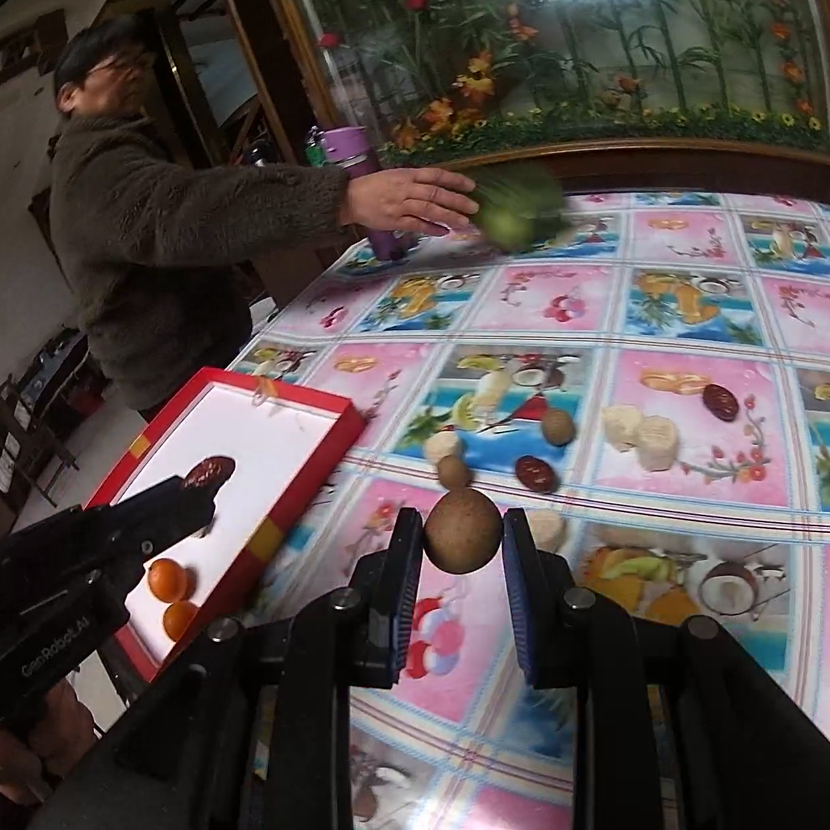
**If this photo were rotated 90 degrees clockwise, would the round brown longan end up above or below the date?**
Below.

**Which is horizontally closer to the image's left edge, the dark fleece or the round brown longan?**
The dark fleece.

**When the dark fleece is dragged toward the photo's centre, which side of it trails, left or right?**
Left.

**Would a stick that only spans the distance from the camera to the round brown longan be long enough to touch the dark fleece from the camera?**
No.

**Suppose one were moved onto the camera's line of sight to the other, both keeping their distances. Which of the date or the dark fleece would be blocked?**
The dark fleece.

